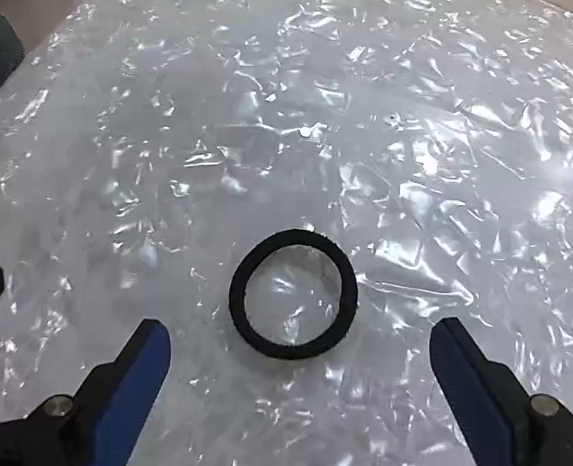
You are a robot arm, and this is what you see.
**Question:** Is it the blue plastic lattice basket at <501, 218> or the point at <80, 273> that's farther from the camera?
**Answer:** blue plastic lattice basket not found

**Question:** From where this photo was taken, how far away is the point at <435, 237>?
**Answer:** 16.4 centimetres

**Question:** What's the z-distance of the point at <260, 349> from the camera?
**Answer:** 15.0 centimetres

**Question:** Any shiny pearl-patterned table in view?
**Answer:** yes

